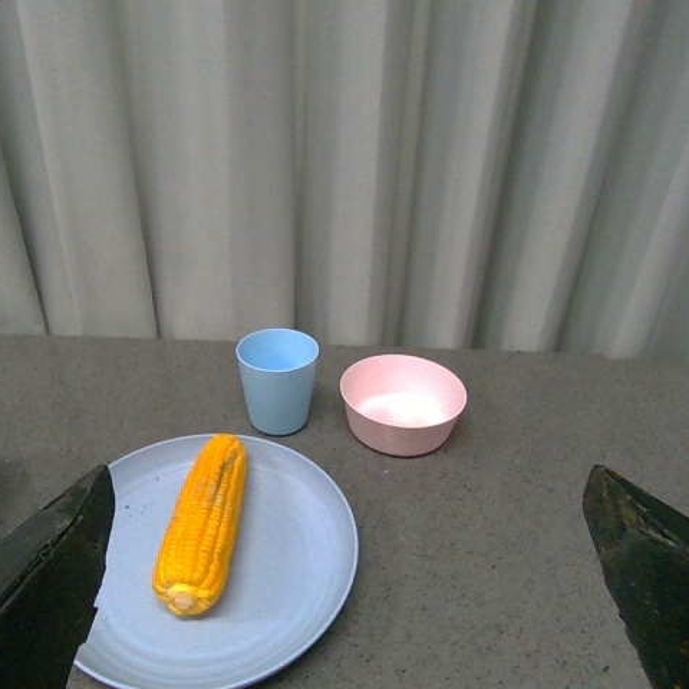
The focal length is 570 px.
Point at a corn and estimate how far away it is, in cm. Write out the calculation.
Location: (195, 551)
Edge pixels: (172, 515), (235, 533)
Size in the image = sqrt((235 - 172)^2 + (533 - 515)^2) = 66 px
Real size: about 4.7 cm
Distance = focal length * real size / size in the image = 570 * 4.7 / 66 = 40.6 cm
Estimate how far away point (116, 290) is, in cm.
69.2
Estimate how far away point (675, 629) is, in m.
0.08
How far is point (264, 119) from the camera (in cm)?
58.6
